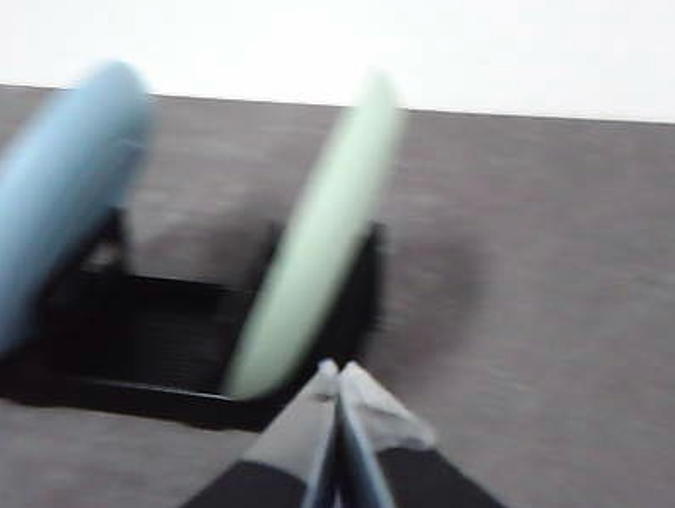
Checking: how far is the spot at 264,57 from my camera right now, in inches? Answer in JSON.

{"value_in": 32.8}

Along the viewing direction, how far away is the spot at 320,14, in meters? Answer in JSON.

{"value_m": 0.792}

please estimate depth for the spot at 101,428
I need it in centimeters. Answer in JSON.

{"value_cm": 44.6}

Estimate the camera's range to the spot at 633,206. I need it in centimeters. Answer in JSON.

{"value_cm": 63.6}

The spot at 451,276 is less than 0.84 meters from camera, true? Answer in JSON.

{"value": true}

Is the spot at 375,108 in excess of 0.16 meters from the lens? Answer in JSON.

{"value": true}

